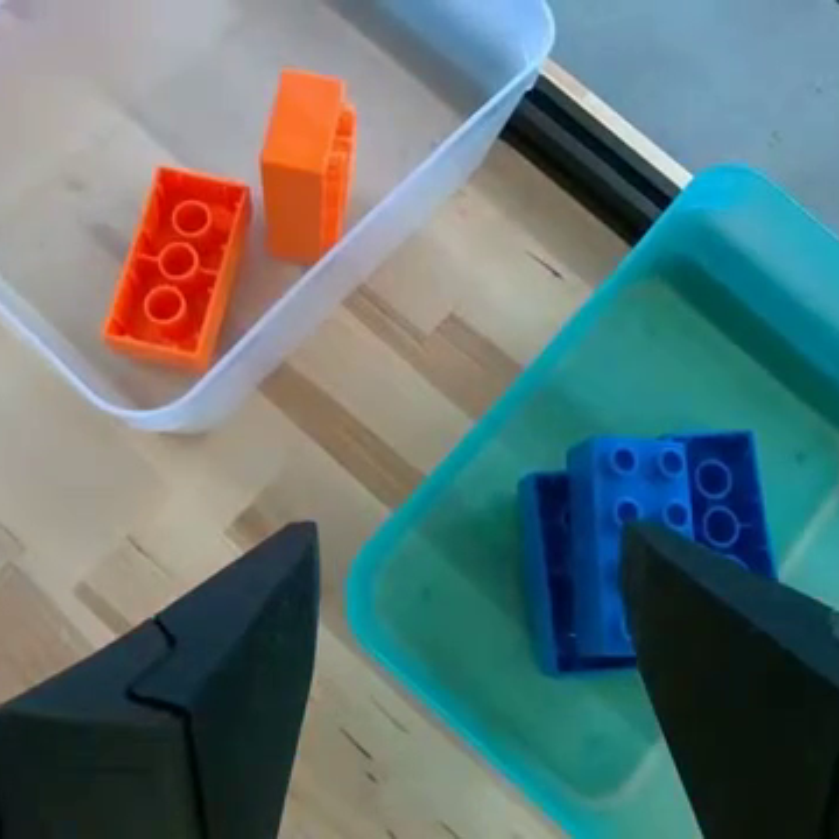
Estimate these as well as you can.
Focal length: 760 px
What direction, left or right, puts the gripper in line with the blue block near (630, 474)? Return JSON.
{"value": "right"}
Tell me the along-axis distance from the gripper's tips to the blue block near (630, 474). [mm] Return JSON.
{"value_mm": 108}
